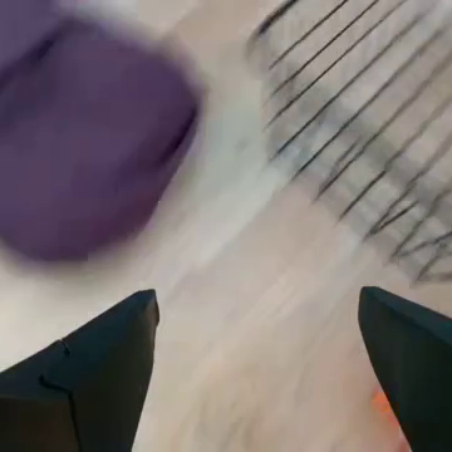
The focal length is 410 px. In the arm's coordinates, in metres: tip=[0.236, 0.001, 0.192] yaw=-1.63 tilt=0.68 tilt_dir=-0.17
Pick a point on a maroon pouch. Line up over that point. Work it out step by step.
Maroon pouch: at (35, 113)
Where the gripper would land: (211, 344)
Offset right in the image ≈ -0.130 m
Offset up in the image ≈ 0.153 m
Image right, in the arm's axes = (cos(yaw), sin(yaw)) = (cos(-1.63), sin(-1.63)) = (-0.059, -0.998)
Image up, in the arm's axes = (-sin(yaw), cos(yaw)) = (0.998, -0.059)
Move = offset right × image right + offset up × image up = -0.130 × (-0.059, -0.998) + 0.153 × (0.998, -0.059) = (0.160, 0.121) m
New position = tip + move = (0.236, 0.001) + (0.160, 0.121) = (0.396, 0.122) m
Length of the move = √(0.160² + 0.121²) = 0.201 m
Lined up already (within 0.02 m)? 0.201 ≥ 0.02, so no
